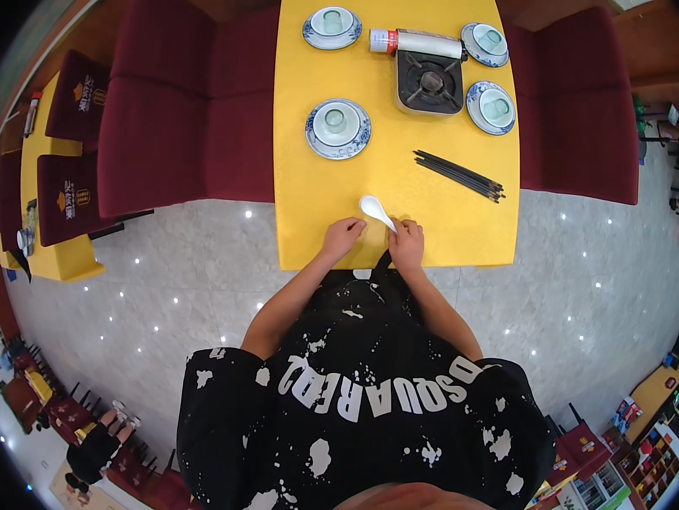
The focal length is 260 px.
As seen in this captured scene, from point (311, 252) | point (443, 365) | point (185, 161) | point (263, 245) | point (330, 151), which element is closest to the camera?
point (443, 365)

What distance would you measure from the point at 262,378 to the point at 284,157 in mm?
545

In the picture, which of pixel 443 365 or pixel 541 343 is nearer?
pixel 443 365

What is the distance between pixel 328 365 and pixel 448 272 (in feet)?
4.449

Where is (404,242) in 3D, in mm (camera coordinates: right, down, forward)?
(149, -28, 592)

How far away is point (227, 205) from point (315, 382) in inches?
55.73

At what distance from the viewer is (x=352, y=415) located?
223mm

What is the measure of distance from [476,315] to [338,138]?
59.02 inches

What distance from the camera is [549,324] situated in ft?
5.074

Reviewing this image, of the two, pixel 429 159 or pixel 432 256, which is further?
pixel 432 256

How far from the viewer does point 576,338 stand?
1629 mm

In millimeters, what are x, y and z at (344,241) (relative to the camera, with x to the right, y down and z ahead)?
(10, -30, 578)

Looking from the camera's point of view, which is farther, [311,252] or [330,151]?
[311,252]

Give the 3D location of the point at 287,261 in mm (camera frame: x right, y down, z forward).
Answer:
(-140, 16, 692)

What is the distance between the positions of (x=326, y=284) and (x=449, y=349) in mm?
337

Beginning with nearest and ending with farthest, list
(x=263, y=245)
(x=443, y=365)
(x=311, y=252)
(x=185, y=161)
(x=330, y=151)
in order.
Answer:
1. (x=443, y=365)
2. (x=330, y=151)
3. (x=311, y=252)
4. (x=185, y=161)
5. (x=263, y=245)

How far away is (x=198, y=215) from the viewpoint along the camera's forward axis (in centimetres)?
145.4

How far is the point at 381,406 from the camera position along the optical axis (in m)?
0.226

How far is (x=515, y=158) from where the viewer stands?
59.2 centimetres

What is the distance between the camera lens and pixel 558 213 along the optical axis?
1304 millimetres

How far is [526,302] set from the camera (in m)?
1.473

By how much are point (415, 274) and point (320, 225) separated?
0.871 feet

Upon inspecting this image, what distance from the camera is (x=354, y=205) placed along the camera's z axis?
65.1 cm
